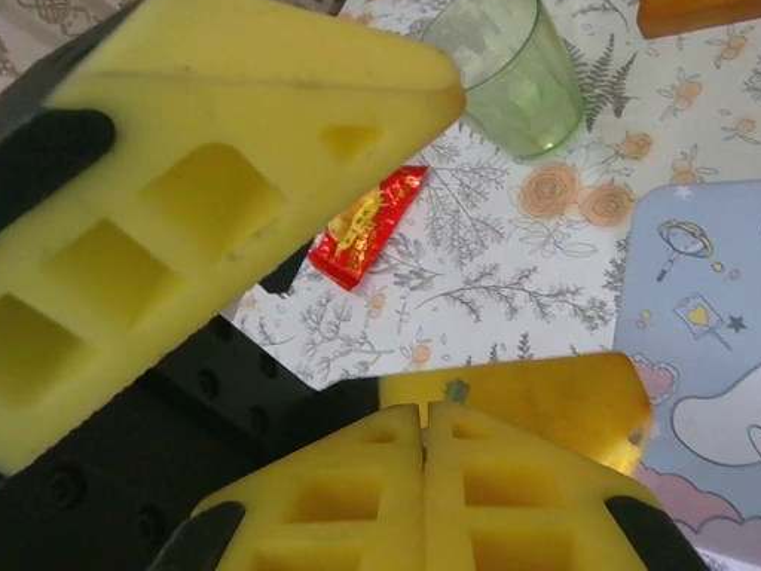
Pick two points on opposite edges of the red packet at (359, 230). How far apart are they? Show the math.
Real size ~ 9.9 cm
Edges: (328, 275), (404, 167)
Size in pixels = sqrt((404 - 328)**2 + (275 - 167)**2) = 132 px
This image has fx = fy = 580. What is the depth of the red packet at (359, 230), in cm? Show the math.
Depth = focal length * real size / size in pixels = 580 * 9.9 / 132 = 43.5 cm
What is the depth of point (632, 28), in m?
0.382
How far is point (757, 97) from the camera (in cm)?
30.9
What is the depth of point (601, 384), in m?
0.109
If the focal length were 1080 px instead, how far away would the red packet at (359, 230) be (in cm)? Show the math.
Depth = focal length * real size / size in pixels = 1080 * 9.9 / 132 = 81.0 cm
